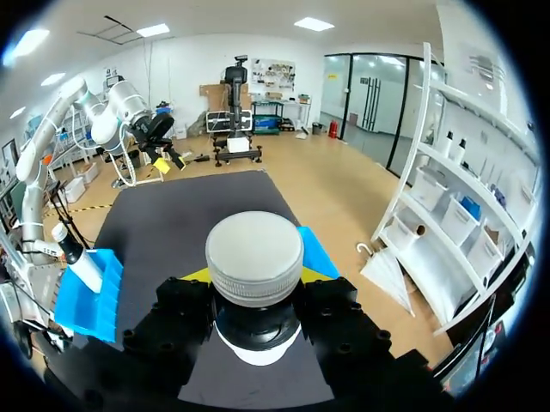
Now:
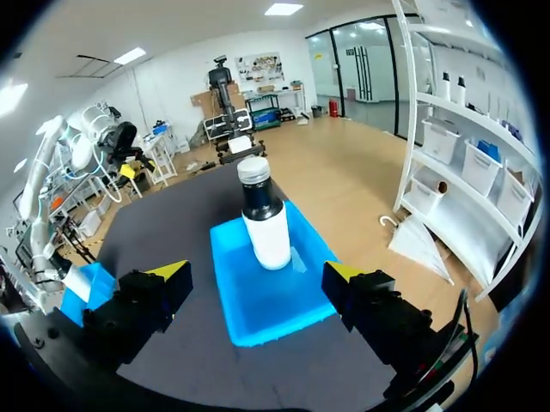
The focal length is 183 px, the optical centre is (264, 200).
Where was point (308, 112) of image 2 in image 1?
[309, 127]
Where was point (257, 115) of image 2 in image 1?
[258, 119]
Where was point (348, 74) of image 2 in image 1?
[356, 100]
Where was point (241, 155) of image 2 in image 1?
[238, 156]
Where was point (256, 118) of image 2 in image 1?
[257, 122]
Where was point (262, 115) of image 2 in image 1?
[263, 120]
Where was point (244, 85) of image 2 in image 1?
[254, 87]
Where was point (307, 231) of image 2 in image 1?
[318, 253]
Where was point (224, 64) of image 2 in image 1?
[243, 64]
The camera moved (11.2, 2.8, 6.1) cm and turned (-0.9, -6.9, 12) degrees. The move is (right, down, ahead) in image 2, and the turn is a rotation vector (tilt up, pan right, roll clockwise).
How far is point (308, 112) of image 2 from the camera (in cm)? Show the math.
In image 1: (309, 127)
Lens distortion: too large to triangulate
Estimated depth ~ 436.5 cm
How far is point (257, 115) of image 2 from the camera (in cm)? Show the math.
In image 1: (258, 119)
Lens distortion: too large to triangulate
Estimated depth ~ 367.9 cm
